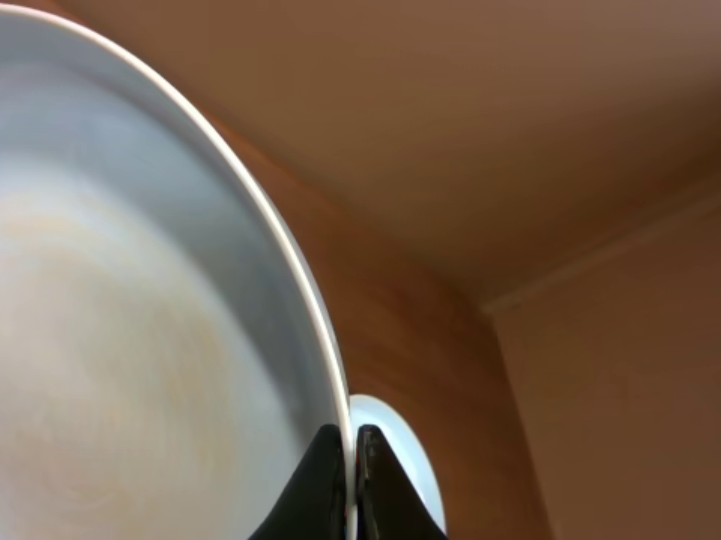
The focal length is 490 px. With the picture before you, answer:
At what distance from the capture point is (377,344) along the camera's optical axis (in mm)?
574

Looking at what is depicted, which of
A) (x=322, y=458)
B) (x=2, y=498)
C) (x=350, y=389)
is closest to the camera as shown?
(x=322, y=458)

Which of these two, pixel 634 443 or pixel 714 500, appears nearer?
pixel 714 500

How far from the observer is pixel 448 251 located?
0.778 metres

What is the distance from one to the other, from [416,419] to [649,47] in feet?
1.595

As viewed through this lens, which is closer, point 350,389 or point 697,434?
point 350,389

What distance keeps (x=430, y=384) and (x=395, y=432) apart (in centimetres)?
12.6

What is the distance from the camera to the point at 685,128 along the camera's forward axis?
2.057ft

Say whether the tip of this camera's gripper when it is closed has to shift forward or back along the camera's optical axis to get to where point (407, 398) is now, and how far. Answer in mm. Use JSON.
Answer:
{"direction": "forward", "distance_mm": 472}

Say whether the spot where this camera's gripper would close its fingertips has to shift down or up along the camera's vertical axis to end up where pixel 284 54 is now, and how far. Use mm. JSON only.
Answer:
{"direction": "up", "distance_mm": 259}

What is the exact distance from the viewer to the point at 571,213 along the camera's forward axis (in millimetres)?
735

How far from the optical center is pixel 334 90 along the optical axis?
0.541 meters

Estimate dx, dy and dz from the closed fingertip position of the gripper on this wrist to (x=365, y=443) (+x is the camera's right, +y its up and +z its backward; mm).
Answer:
(3, 5, 13)

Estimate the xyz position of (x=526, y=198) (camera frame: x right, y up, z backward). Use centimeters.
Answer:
(23.7, 10.2, -70.3)

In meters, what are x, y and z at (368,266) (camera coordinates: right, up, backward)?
(0.010, 0.005, -0.648)

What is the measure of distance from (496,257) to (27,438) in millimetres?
744

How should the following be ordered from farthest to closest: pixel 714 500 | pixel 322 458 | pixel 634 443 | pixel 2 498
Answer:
pixel 634 443, pixel 714 500, pixel 2 498, pixel 322 458

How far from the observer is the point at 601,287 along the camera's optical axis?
76.2 cm

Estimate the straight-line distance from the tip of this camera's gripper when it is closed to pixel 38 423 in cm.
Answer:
8.6

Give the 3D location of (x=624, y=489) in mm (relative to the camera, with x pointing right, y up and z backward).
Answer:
(340, -285, -634)

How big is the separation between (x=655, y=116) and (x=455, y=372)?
0.415 meters

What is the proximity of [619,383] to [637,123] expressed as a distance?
352mm

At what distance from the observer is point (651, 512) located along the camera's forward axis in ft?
1.989

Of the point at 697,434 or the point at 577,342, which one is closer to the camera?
the point at 697,434

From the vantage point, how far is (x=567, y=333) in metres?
0.769

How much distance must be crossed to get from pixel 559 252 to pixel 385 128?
0.396 meters

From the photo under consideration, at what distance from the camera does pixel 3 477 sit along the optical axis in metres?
0.125
